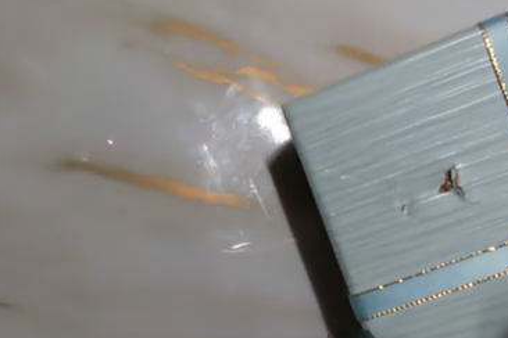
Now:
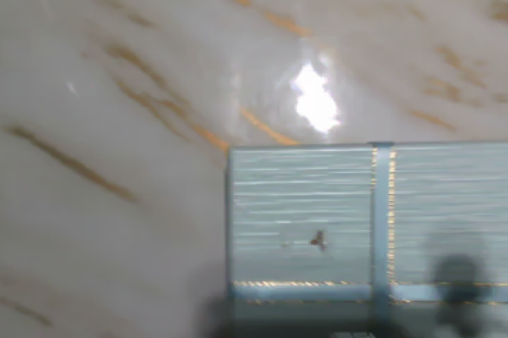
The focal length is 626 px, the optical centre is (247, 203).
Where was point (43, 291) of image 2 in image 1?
out of view
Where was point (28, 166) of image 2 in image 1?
[93, 203]
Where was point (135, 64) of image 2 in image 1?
[188, 35]
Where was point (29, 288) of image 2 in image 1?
out of view
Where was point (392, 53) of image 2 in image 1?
out of view
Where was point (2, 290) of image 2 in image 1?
out of view
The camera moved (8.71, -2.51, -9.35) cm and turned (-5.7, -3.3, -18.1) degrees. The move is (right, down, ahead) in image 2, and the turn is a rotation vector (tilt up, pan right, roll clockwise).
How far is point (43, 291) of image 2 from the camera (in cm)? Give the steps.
In image 1: out of view, so can't triangulate
Depth ≈ 38.6 cm
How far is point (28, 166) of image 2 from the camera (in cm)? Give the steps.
In image 1: (93, 203)
Lens distortion: small
Without the rotation = (93, 203) rotated by (5.7, 3.3, 18.1) degrees = (146, 100)
Parallax in x = 146 - 28 = 118 px
Pixels from centre = 146 - 247 = -101 px
Depth = (focal length × move right - pixels from centre × move ahead) / parallax = (626 × 8.71 - (-101) × (-9.35)) / 118 = (5452.46 - 944.35) / 118 = 4508.11 / 118 = 38.2 cm
